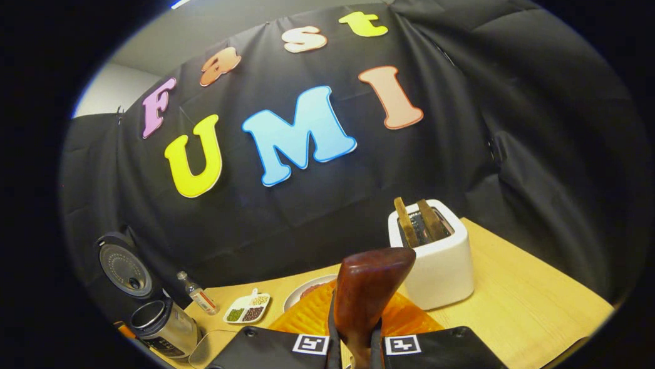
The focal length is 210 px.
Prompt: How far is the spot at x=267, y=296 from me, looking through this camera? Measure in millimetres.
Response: Around 506mm

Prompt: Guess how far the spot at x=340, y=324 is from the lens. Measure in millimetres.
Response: Around 73mm

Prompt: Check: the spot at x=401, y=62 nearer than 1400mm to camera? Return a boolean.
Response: True

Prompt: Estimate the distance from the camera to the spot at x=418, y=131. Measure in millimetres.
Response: Around 640mm

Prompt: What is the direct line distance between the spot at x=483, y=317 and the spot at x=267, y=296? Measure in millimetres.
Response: Around 567mm

